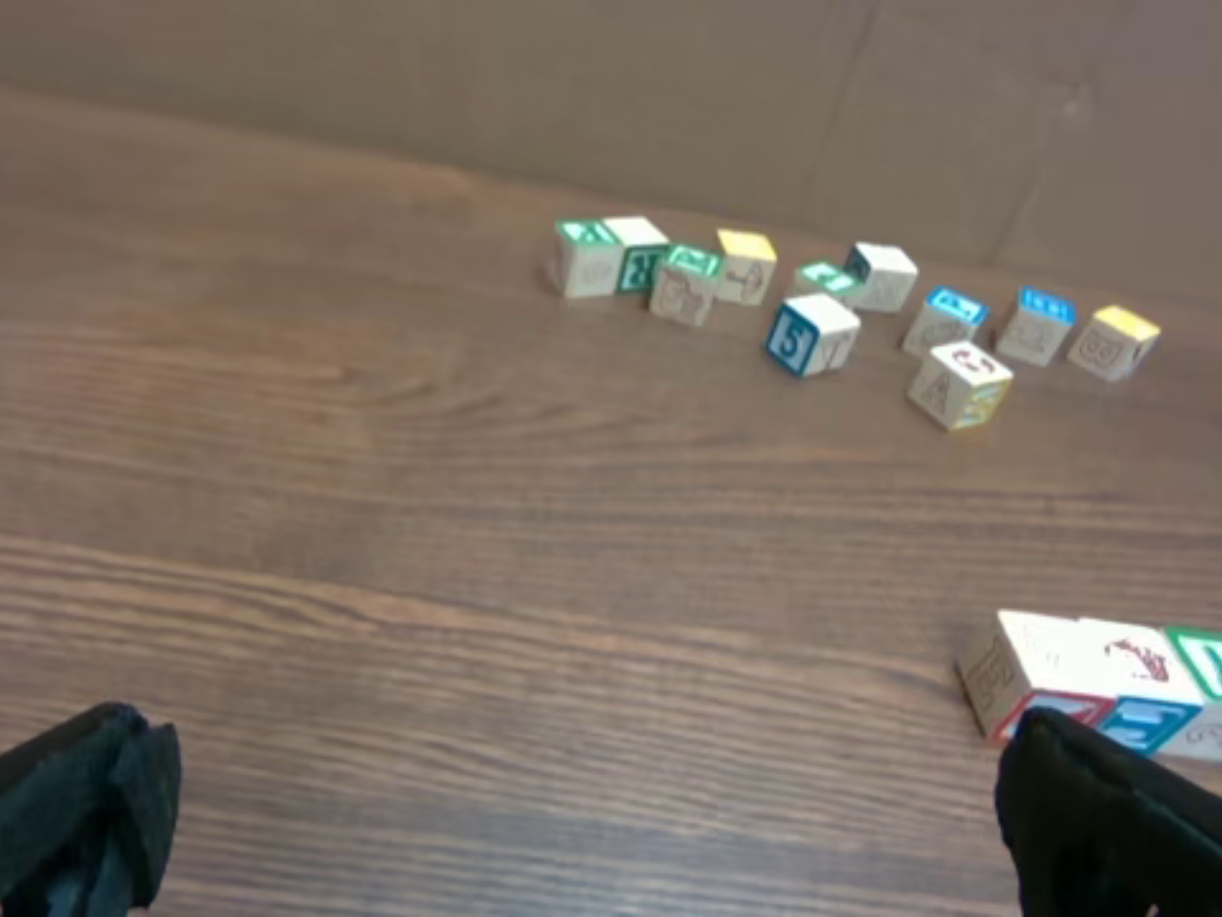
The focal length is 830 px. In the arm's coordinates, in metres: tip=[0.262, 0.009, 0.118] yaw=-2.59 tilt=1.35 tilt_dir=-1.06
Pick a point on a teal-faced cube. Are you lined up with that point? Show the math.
Teal-faced cube: at (688, 271)
Spot straight below the gripper: below the picture
Error right in the picture ≈ 0.087 m
Error up in the picture ≈ 0.347 m
Picture right, in the arm's axes = (cos(yaw), sin(yaw)) = (cos(-2.59), sin(-2.59)) = (-0.852, -0.524)
Picture up, in the arm's axes = (-sin(yaw), cos(yaw)) = (0.524, -0.852)
Move = error right · picture right + error up · picture up = 0.087 · (-0.852, -0.524) + 0.347 · (0.524, -0.852) = (0.108, -0.341) m
Target = tip + move = (0.262, 0.009) + (0.108, -0.341) = (0.370, -0.332) m
Length of the move = √(0.108² + (-0.341)²) = 0.358 m
Lined up (within 0.02 m)? 0.358 ≥ 0.02, so no
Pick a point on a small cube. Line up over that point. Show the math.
Small cube: at (813, 332)
Spot straight below the gripper: below the picture
Error right in the picture ≈ 0.148 m
Error up in the picture ≈ 0.308 m
Picture right, in the arm's axes = (cos(yaw), sin(yaw)) = (cos(-2.59), sin(-2.59)) = (-0.852, -0.524)
Picture up, in the arm's axes = (-sin(yaw), cos(yaw)) = (0.524, -0.852)
Move = error right · picture right + error up · picture up = 0.148 · (-0.852, -0.524) + 0.308 · (0.524, -0.852) = (0.035, -0.340) m
Target = tip + move = (0.262, 0.009) + (0.035, -0.340) = (0.297, -0.331) m
Length of the move = √(0.035² + (-0.340)²) = 0.342 m
Lined up already (within 0.02 m)? 0.342 ≥ 0.02, so no
